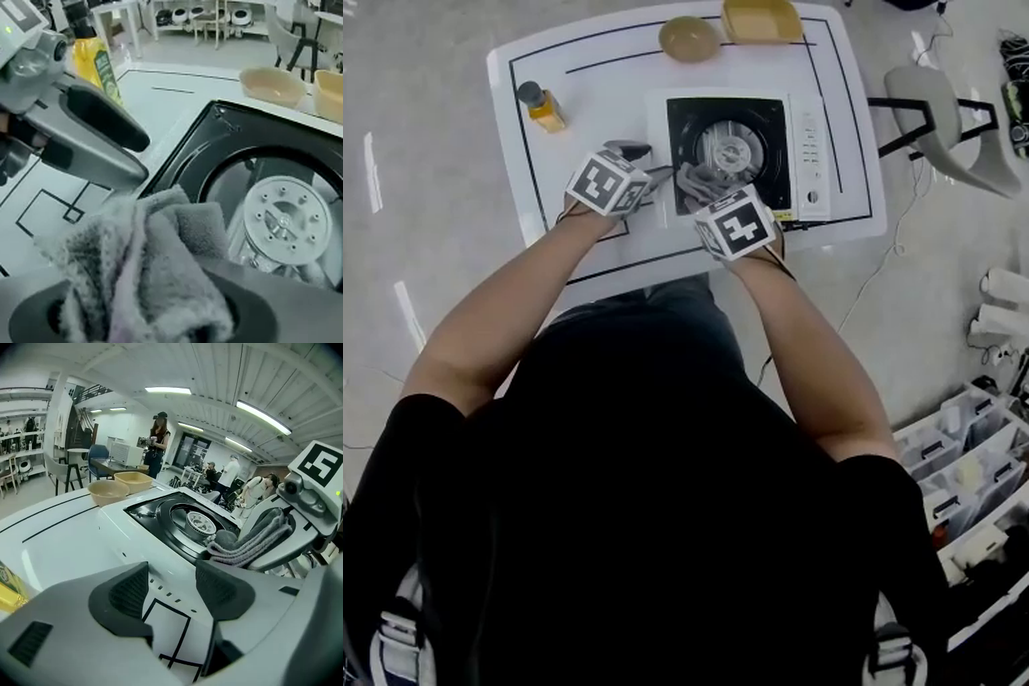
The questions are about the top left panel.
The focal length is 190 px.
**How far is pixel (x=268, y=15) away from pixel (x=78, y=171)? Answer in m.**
1.651 meters

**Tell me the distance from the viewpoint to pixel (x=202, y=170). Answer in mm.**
170 millimeters

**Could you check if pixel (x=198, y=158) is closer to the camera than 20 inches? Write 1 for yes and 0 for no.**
1

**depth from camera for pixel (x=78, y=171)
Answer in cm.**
13.0 centimeters

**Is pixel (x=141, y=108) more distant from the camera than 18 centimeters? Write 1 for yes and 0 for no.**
1

